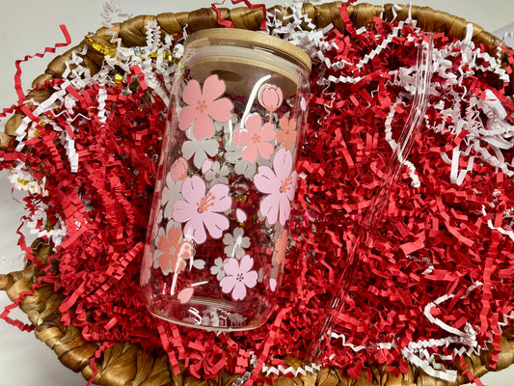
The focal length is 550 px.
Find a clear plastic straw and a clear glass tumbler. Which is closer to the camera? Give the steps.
Clear plastic straw: at (376, 203), depth ≈ 31.0 cm
Clear glass tumbler: at (225, 181), depth ≈ 27.8 cm
Depths: 27.8 < 31.0
Closer: clear glass tumbler
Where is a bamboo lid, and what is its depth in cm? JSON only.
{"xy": [247, 61], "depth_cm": 27.0}
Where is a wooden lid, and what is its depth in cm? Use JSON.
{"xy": [249, 42], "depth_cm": 27.0}
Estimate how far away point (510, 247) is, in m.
0.32
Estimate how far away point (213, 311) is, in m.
0.29
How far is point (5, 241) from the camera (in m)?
0.34
